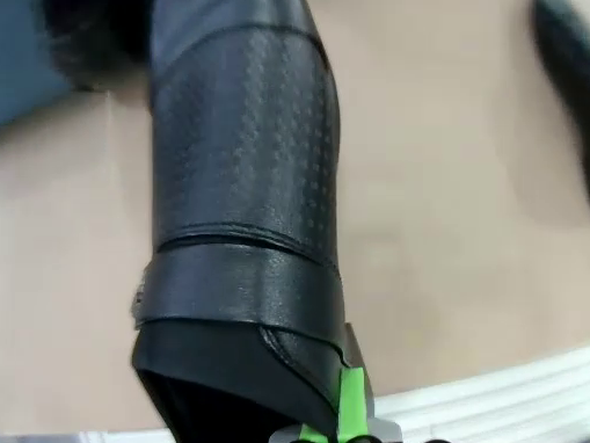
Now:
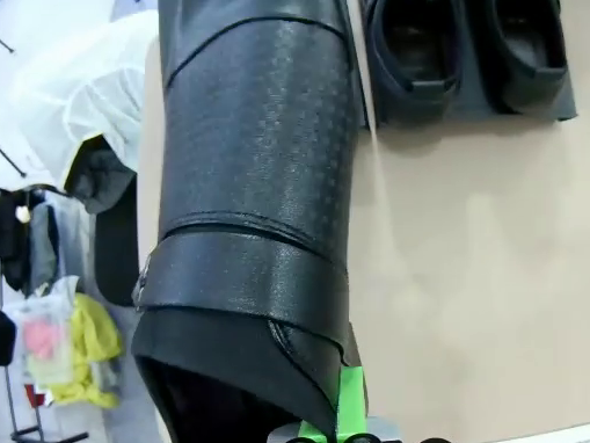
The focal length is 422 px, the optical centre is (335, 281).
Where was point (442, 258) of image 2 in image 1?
hidden
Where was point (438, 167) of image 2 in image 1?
hidden
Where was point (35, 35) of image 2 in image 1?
out of view
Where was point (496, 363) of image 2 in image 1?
hidden
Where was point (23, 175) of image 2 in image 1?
out of view
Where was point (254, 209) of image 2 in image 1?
moved
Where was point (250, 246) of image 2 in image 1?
moved
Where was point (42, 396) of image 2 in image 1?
out of view
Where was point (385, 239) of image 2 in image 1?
[117, 201]
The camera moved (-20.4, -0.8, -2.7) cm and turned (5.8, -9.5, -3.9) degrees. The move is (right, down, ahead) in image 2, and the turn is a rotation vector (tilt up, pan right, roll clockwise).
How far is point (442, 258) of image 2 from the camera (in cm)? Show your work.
In image 1: hidden, so can't triangulate
Estimated depth: about 44.0 cm
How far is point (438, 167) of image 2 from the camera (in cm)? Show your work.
In image 1: hidden, so can't triangulate
Estimated depth: about 44.5 cm
